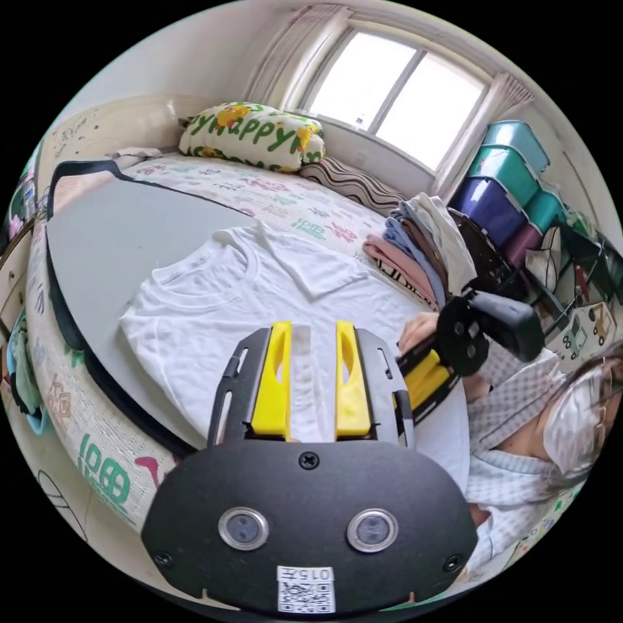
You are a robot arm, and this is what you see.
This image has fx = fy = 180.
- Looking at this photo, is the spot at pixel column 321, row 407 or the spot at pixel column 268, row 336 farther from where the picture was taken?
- the spot at pixel column 321, row 407
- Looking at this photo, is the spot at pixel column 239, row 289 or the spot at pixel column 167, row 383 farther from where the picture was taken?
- the spot at pixel column 239, row 289
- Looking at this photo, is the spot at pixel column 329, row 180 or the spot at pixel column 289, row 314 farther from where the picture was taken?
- the spot at pixel column 329, row 180
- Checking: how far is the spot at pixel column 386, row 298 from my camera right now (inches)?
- 14.2 inches
